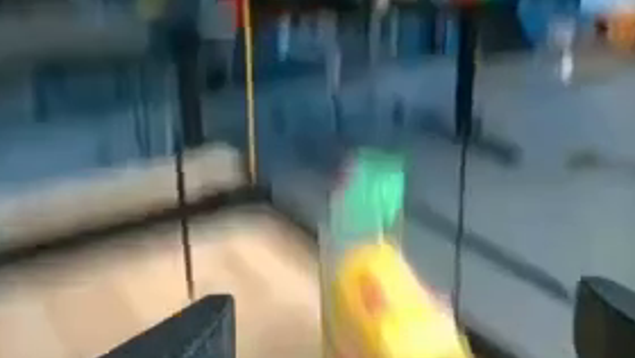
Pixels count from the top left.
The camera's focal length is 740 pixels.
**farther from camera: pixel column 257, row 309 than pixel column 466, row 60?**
No

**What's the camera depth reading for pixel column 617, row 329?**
Pixel column 617, row 329 sits about 9 cm away.

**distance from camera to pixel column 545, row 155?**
Its depth is about 351 cm.

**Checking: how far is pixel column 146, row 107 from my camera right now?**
That's 372 cm.

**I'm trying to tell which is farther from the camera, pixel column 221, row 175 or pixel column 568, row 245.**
Pixel column 568, row 245 sits farther back.

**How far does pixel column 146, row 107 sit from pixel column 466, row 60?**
About 162 cm apart.

